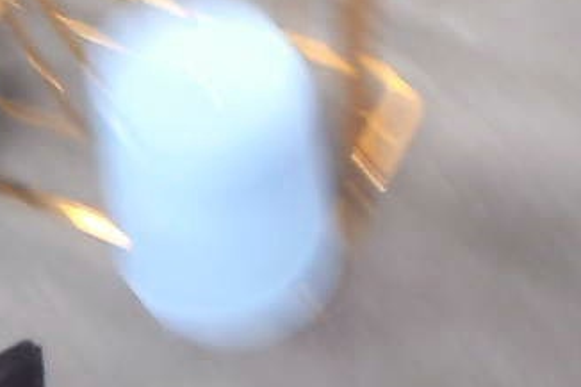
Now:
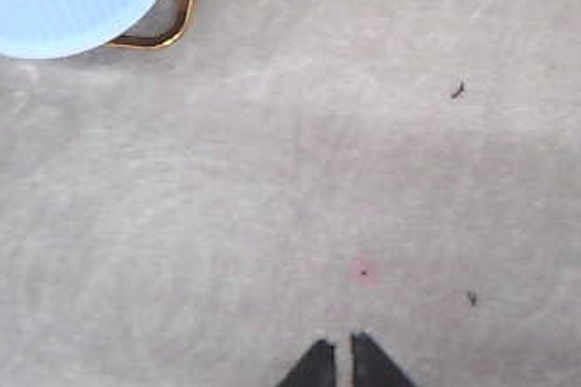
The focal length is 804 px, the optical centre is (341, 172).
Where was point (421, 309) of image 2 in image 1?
out of view
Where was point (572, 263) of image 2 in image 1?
out of view
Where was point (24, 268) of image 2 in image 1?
out of view
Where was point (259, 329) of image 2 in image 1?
out of view
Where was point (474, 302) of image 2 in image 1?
out of view
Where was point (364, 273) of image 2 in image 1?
out of view
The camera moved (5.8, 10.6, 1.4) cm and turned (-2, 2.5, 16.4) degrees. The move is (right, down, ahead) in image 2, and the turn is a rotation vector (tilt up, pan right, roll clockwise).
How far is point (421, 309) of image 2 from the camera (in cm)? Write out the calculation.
In image 1: out of view, so can't triangulate
Depth by eye ≈ 26.9 cm
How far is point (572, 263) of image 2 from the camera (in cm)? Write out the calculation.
In image 1: out of view, so can't triangulate
Depth by eye ≈ 27.0 cm
